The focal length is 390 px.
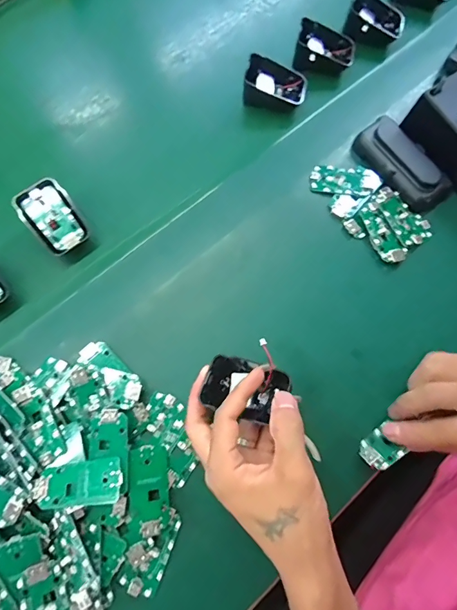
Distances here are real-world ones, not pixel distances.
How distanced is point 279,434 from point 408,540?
23.0cm

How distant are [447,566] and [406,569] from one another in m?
0.035

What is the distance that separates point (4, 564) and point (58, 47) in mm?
728

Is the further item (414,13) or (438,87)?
(414,13)

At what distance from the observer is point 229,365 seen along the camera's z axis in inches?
12.74

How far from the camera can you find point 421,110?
38.0 cm

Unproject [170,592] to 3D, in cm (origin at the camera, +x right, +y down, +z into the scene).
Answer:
(-4.4, 22.1, 31.2)

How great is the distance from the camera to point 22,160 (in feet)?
2.297

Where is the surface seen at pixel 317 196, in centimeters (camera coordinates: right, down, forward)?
(9.3, -11.4, 40.2)

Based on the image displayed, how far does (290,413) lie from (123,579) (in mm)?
189

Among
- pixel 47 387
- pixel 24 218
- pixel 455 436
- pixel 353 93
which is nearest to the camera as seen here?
pixel 455 436

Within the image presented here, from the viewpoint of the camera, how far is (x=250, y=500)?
258 millimetres

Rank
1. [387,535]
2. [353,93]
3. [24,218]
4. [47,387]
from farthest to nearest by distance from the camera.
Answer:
1. [387,535]
2. [353,93]
3. [24,218]
4. [47,387]

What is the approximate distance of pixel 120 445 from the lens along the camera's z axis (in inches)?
12.54

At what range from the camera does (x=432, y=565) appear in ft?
1.193

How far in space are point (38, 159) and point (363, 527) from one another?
0.860 m

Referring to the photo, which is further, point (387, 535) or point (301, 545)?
point (387, 535)

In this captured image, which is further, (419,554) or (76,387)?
(419,554)

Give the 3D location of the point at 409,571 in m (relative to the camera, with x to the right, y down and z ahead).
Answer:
(0.167, 0.245, 0.369)

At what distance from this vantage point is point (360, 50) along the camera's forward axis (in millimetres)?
465

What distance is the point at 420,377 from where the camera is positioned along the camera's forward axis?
12.78 inches

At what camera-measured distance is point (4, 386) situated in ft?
1.099
